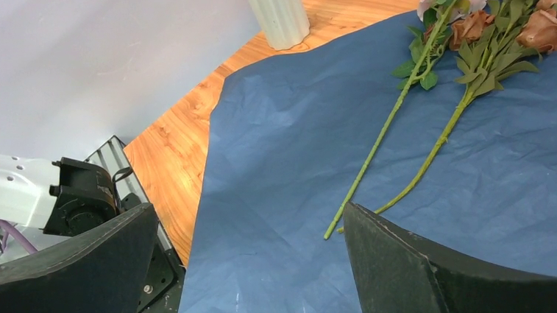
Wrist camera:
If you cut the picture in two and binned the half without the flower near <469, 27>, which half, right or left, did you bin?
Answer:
left
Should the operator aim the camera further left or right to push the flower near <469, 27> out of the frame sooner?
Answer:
left
